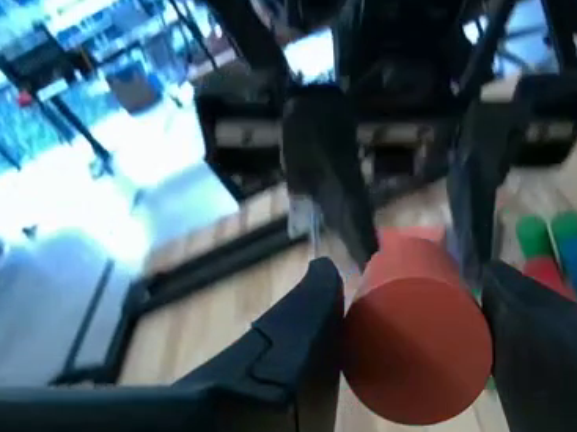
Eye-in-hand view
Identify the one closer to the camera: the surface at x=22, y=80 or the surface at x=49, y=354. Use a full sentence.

Of the surface at x=22, y=80 and the surface at x=49, y=354, the shallower in depth is the surface at x=49, y=354.

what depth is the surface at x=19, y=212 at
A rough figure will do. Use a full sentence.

The surface at x=19, y=212 appears at a camera distance of 15 ft.

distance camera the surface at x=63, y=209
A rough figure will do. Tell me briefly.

The surface at x=63, y=209 is at a depth of 15 ft.

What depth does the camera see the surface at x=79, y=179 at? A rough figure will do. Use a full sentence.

From the lens, the surface at x=79, y=179 is about 15 ft away.

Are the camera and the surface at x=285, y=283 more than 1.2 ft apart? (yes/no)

yes

